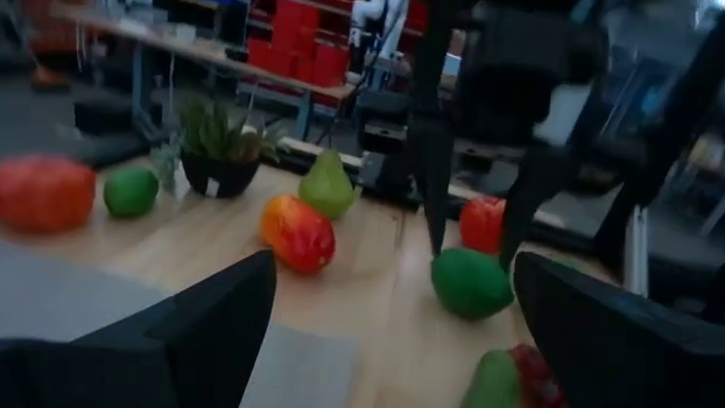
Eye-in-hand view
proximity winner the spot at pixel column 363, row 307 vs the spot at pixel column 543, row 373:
The spot at pixel column 543, row 373.
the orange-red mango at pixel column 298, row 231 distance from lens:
37.8 cm.
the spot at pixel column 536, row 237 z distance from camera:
62.6 cm.
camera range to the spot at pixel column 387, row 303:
38.0 cm.
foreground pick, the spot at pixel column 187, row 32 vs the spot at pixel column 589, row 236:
The spot at pixel column 589, row 236.
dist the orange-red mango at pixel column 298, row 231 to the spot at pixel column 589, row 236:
54.3 cm.
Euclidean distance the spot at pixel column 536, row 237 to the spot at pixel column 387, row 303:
36.5 cm.
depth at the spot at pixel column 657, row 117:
52.2 cm.
